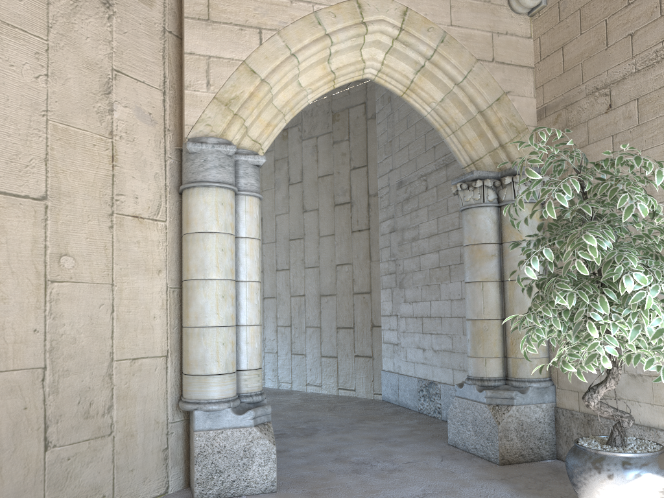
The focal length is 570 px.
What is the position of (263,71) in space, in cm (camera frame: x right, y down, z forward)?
(-36, -108, 303)

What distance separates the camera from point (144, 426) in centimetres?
274

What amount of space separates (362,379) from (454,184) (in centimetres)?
288

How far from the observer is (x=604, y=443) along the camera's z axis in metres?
2.39

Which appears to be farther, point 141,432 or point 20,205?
point 141,432

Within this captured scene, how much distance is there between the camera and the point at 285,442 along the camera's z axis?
3953 millimetres

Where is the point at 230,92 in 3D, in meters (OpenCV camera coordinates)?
(-0.52, -0.95, 2.97)

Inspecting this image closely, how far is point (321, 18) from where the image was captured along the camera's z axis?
10.4 ft

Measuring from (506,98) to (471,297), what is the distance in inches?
48.5

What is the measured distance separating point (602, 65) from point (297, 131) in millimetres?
4249

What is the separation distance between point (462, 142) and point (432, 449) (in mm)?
1947

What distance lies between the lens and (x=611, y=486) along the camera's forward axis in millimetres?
2175

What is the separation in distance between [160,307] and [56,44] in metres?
1.26

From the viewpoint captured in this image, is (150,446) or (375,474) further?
(375,474)

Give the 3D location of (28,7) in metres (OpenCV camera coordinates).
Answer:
(-1.23, -1.09, 2.33)

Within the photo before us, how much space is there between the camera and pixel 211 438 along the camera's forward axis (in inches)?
108

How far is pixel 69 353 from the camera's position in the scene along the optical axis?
2.42 metres

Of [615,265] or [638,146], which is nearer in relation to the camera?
[615,265]

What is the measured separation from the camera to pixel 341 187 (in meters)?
6.32

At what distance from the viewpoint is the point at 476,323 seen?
352cm

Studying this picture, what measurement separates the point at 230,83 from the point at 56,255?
4.09 feet

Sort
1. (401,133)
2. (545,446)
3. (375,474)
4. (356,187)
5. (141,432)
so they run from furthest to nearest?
(356,187), (401,133), (545,446), (375,474), (141,432)

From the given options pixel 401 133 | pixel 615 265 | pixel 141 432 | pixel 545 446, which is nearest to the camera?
pixel 615 265
